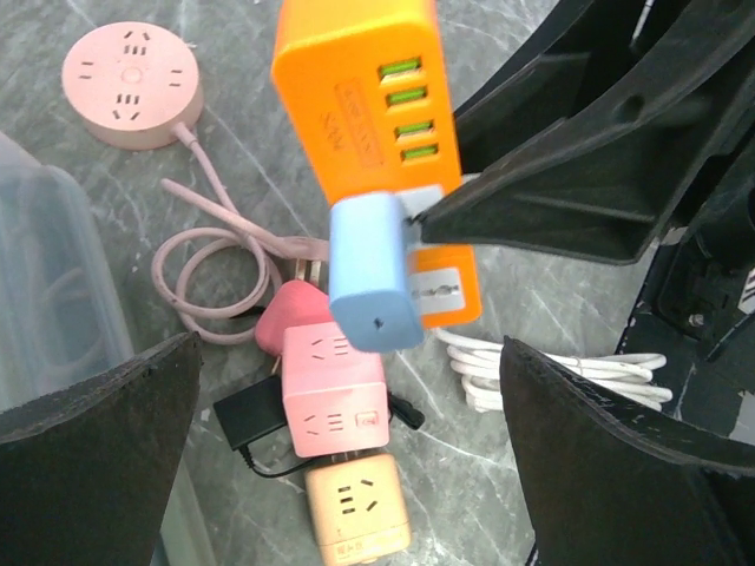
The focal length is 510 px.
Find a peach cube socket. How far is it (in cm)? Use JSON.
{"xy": [356, 509], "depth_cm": 30.5}
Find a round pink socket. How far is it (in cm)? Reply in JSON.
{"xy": [132, 84], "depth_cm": 39.1}
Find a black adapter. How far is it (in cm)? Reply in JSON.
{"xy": [255, 419], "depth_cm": 34.2}
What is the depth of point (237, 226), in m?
0.38
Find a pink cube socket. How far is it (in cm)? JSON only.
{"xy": [335, 389], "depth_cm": 28.6}
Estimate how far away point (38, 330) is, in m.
0.23
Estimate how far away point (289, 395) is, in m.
0.28
